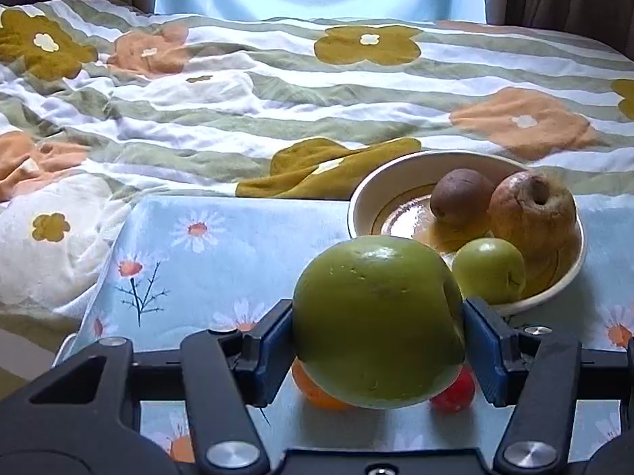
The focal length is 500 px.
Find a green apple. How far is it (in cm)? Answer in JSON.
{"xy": [376, 308], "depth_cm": 12.2}
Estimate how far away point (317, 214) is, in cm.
46.8
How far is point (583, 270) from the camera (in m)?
0.415
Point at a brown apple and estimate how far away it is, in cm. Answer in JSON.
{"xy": [533, 213], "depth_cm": 37.9}
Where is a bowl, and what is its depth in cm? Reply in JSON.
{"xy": [398, 186], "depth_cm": 47.7}
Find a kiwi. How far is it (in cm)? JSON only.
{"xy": [462, 192], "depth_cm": 43.4}
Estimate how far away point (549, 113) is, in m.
0.989
